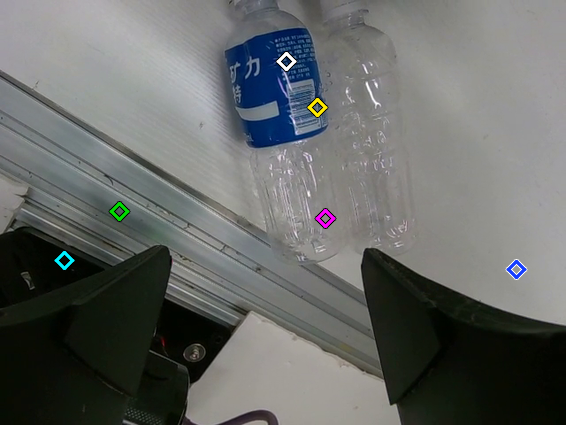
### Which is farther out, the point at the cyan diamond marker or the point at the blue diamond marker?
The point at the blue diamond marker

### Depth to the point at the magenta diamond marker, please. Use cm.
~28.9 cm

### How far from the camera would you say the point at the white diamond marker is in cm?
~21.5 cm

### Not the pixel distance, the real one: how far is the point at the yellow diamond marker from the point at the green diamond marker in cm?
~17.3 cm

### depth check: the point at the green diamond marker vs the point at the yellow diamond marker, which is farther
The point at the green diamond marker

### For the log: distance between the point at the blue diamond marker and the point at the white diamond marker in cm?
~38.3 cm

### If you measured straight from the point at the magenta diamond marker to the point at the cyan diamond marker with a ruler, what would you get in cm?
~21.1 cm

